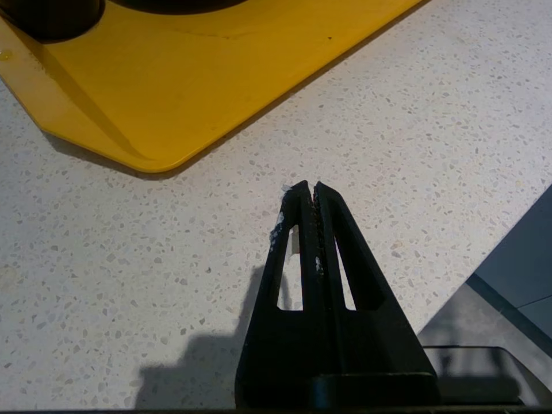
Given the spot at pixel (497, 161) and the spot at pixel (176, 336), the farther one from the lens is the spot at pixel (497, 161).
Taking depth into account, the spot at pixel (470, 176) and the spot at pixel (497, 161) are 2.6cm apart.
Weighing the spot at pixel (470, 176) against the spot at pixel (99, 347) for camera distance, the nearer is the spot at pixel (99, 347).
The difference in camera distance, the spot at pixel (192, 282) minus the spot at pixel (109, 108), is -5.8cm.
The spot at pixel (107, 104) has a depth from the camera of 27.8cm.
